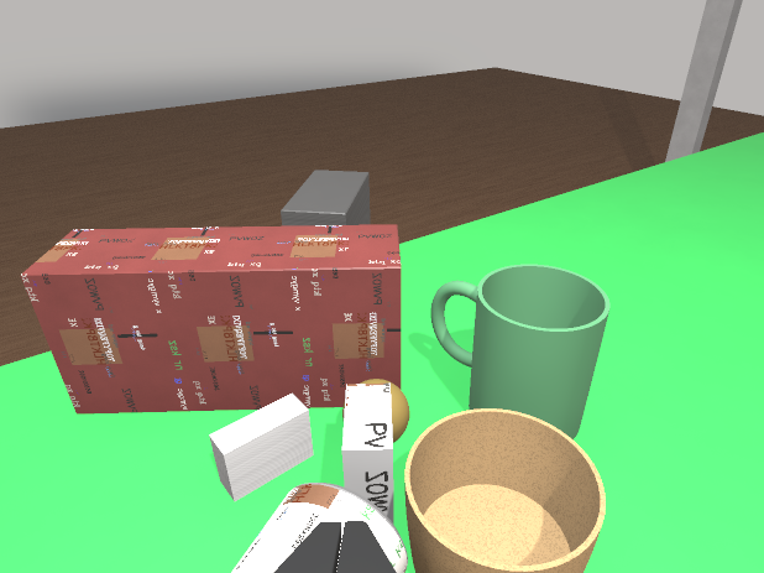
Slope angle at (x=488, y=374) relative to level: 89°
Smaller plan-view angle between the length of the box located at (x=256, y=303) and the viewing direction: 90°
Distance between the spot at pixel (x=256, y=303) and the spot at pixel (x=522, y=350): 16.2 centimeters
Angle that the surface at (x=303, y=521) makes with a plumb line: 79°
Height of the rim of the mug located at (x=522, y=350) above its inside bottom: 9.1 centimeters
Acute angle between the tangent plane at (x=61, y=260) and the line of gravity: 90°
